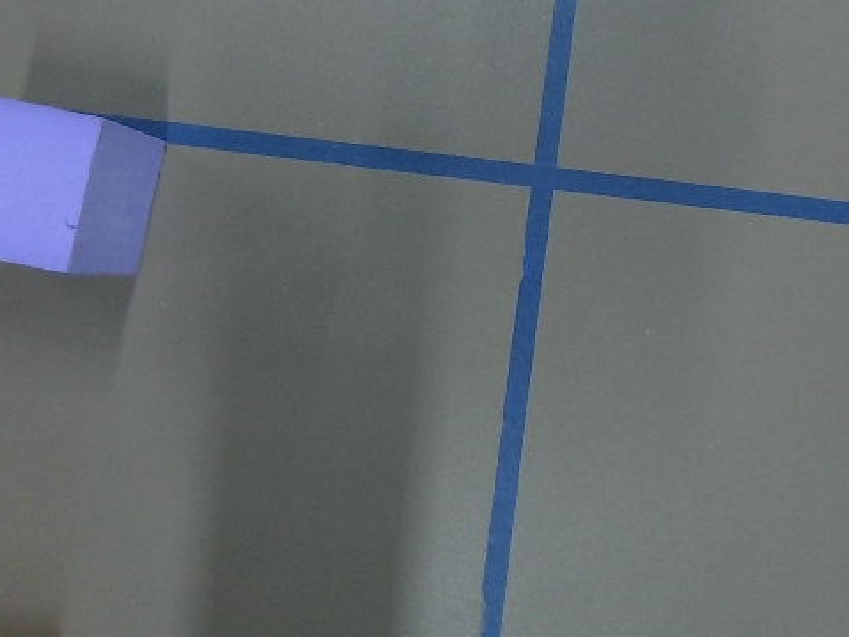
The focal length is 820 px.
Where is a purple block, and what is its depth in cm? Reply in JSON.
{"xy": [41, 187], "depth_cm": 30.6}
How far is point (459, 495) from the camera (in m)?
0.354
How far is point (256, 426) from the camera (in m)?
0.357
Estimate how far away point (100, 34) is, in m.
0.373
